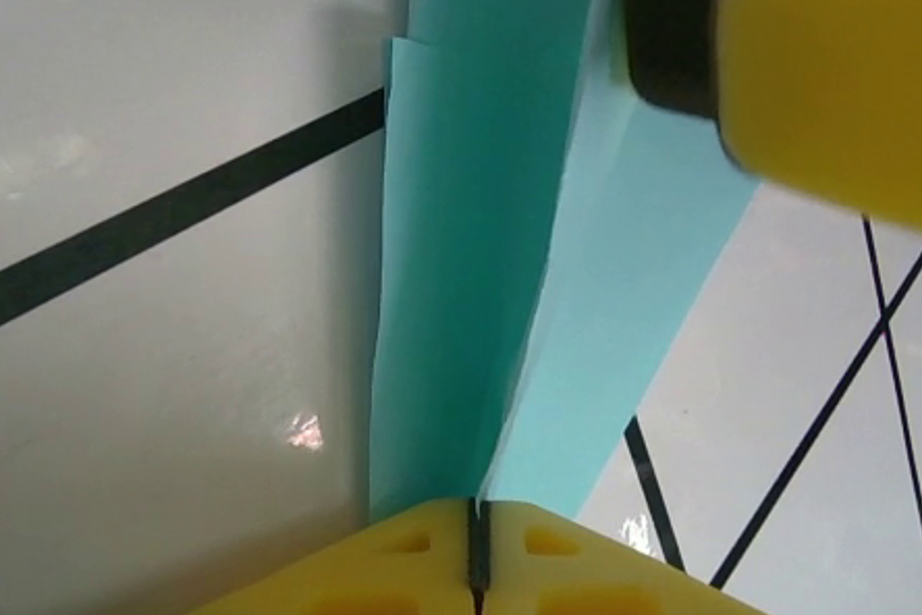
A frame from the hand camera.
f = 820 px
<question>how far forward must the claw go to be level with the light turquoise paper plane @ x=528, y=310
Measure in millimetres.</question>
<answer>About 20 mm, forward only.</answer>
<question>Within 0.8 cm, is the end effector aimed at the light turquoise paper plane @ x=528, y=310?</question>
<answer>No.</answer>
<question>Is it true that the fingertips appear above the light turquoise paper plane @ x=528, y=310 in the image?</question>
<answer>No.</answer>
